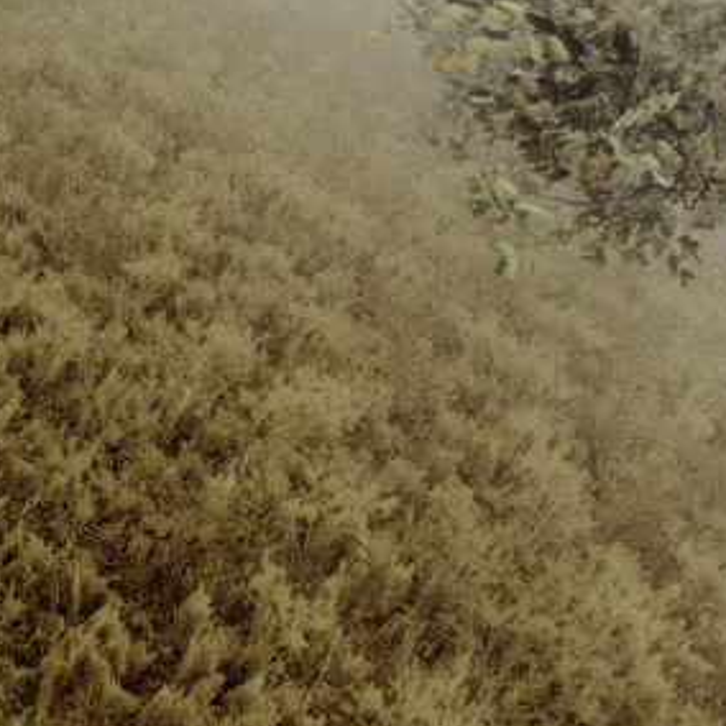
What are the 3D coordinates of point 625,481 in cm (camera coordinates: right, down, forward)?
(174, 79, 636)

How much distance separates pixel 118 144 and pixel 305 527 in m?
3.73

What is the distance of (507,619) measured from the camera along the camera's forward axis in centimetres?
452

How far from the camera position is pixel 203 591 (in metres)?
3.70

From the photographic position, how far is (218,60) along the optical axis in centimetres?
1026

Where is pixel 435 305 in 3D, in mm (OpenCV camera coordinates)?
(576, -522, 7338)

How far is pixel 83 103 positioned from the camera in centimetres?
776

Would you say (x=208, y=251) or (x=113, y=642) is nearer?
(x=113, y=642)

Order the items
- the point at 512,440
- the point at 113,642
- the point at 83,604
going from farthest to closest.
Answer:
the point at 512,440, the point at 83,604, the point at 113,642

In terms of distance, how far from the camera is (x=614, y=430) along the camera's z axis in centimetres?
678

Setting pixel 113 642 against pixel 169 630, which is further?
pixel 169 630

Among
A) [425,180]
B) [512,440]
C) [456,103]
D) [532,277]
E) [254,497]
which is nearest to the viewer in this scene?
[254,497]

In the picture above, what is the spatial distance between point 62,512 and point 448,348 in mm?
4407

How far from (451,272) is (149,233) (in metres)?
3.10

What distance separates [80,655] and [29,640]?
292 millimetres

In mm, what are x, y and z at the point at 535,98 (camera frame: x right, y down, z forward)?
(1048, -1684, 5352)

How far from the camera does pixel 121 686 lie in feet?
11.3

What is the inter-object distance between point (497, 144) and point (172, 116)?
201 inches

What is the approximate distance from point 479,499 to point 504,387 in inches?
53.4

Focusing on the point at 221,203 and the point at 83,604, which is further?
the point at 221,203

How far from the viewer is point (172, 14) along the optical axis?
1113 centimetres

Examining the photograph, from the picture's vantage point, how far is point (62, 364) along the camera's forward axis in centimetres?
440

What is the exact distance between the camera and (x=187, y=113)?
800cm
